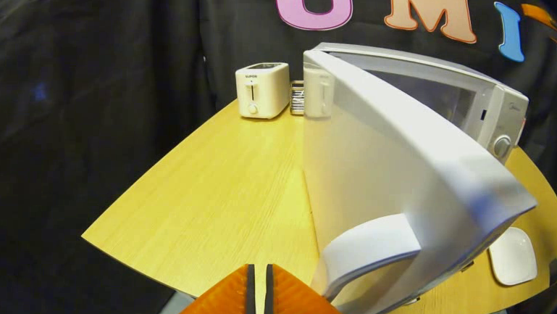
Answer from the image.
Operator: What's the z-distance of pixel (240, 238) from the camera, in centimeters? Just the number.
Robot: 30.4
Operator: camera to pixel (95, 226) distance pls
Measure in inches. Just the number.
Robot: 11.9
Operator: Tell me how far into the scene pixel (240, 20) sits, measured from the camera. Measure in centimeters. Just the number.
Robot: 69.3
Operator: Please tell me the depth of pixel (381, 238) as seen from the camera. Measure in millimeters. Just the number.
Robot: 85
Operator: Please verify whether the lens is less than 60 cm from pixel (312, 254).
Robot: Yes
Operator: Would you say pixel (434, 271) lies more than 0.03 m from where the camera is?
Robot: Yes
